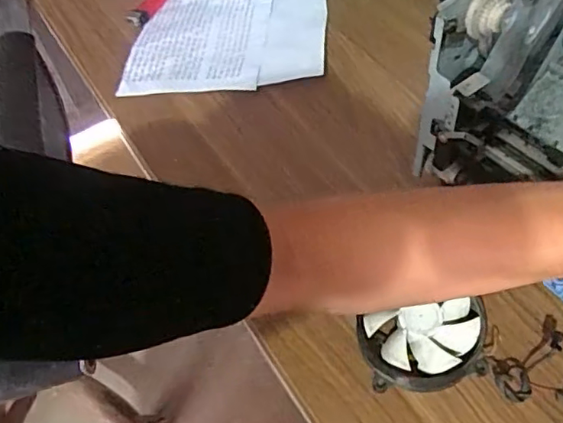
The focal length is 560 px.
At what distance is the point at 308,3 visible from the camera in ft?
2.18

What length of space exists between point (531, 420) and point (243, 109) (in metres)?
0.39

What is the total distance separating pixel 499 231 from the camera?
27.0 centimetres

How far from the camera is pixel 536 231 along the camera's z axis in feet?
0.85

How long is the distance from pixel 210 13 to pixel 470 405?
1.688 ft

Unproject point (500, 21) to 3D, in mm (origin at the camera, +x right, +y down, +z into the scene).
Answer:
(146, -126, 351)

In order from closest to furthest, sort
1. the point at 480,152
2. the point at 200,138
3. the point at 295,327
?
the point at 480,152 → the point at 295,327 → the point at 200,138

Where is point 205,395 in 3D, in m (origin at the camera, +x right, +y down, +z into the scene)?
(-0.142, 0.353, 1.132)

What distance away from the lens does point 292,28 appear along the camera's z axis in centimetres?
63.7

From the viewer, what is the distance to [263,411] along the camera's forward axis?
3.623 ft

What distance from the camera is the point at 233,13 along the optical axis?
667 mm

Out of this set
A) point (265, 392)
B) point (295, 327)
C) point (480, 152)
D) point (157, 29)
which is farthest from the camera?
point (265, 392)

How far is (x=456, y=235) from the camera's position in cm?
28.3

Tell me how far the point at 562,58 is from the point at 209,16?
1.323 ft

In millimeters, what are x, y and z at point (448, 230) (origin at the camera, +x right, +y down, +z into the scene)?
(88, 10, 286)

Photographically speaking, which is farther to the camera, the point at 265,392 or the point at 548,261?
the point at 265,392

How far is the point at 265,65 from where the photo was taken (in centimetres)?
59.8

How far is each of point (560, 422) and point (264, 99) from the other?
393mm

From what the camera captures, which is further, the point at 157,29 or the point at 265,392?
the point at 265,392

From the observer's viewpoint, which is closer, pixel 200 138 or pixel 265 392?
pixel 200 138

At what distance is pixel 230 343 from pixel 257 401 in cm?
12.4

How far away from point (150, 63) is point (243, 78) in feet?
0.37

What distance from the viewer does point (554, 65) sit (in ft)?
1.46
